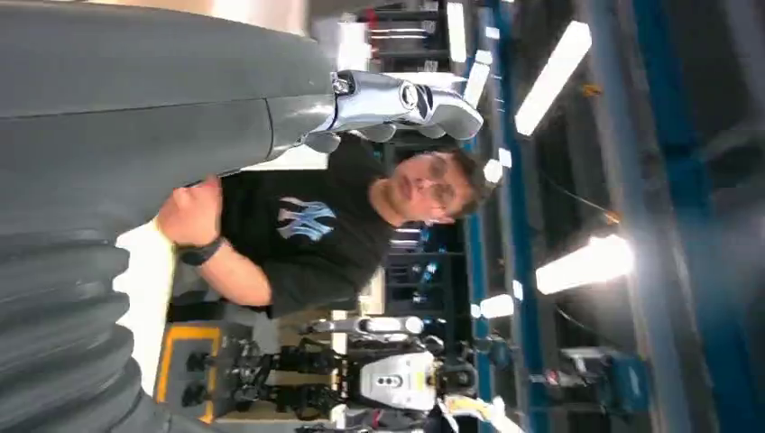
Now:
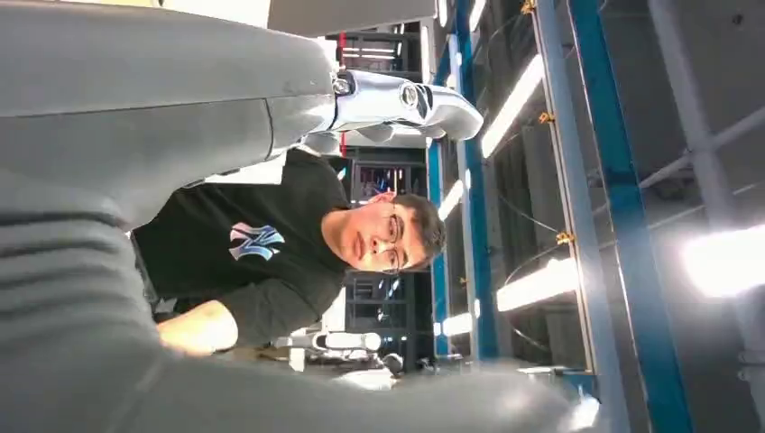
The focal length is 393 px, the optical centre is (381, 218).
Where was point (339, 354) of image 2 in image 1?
[380, 337]
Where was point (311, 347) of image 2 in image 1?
[353, 331]
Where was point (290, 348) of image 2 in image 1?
[332, 332]
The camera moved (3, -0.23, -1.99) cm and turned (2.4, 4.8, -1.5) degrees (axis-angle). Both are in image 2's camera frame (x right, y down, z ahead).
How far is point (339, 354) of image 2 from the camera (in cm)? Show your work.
Match in image 1: (380, 337)
Lens distortion: small
Corrected for the turn = (380, 337) rotated by (-2.4, -4.8, 1.5) degrees = (343, 355)
Parallax in x = 343 − 339 = 4 px, too small to triangulate
Estimated depth ≈ 216.4 cm
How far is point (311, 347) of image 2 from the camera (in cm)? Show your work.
Match in image 1: (353, 331)
Lens distortion: small
Corrected for the turn = (353, 331) rotated by (-2.4, -4.8, 1.5) degrees = (316, 349)
Parallax in x = 316 − 311 = 5 px, too small to triangulate
Estimated depth ≈ 213.9 cm
